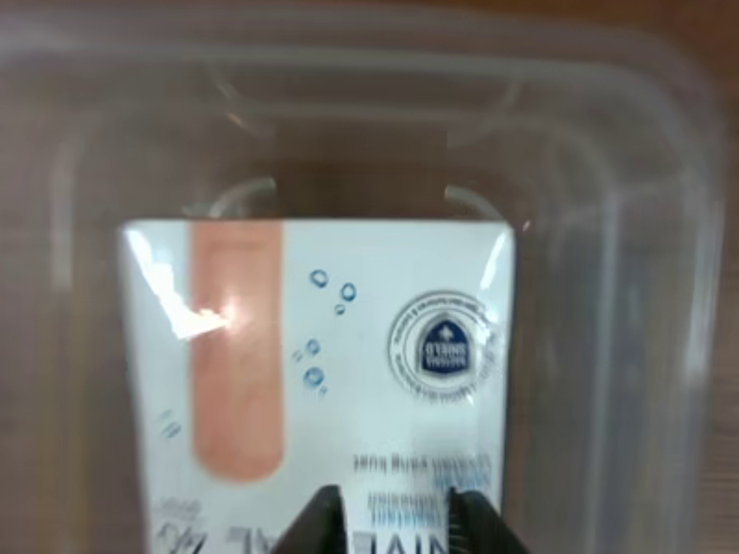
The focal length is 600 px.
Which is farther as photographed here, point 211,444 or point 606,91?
point 606,91

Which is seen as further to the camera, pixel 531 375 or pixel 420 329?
pixel 531 375

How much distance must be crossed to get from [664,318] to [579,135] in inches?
2.69

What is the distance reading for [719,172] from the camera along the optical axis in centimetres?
19.3

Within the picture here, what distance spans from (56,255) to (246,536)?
0.127 meters

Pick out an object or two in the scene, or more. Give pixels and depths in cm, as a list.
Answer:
- top box (326, 337): 12.0 cm

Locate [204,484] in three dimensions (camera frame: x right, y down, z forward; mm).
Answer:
(-34, 43, 124)

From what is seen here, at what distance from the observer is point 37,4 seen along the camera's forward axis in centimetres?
20.0

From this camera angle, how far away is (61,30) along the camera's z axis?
200 mm

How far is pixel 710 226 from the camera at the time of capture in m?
0.194

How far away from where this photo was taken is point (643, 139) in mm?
194

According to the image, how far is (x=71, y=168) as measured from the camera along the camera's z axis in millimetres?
203

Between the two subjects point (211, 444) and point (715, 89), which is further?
point (715, 89)

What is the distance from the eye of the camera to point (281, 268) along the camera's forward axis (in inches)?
4.74

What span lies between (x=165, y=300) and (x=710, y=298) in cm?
17.3

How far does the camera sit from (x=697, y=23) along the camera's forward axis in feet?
0.625

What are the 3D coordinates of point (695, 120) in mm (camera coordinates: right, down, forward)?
(108, -52, 192)

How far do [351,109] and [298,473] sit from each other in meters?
0.121
